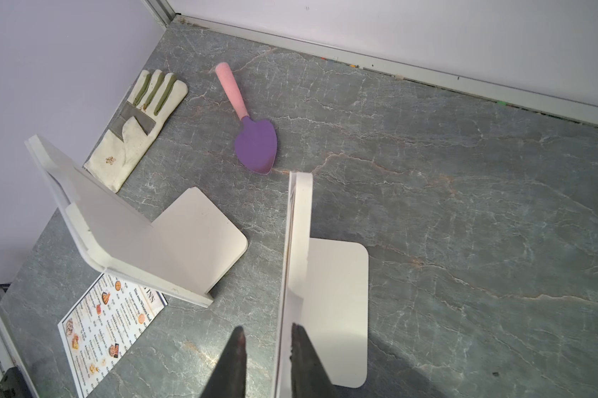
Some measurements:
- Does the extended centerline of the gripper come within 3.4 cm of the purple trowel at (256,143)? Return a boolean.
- True
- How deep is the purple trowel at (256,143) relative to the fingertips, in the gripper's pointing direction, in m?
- 0.318 m from the fingertips.
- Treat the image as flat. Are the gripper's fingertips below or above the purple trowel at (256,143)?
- In the image, the gripper's fingertips are below the purple trowel at (256,143).
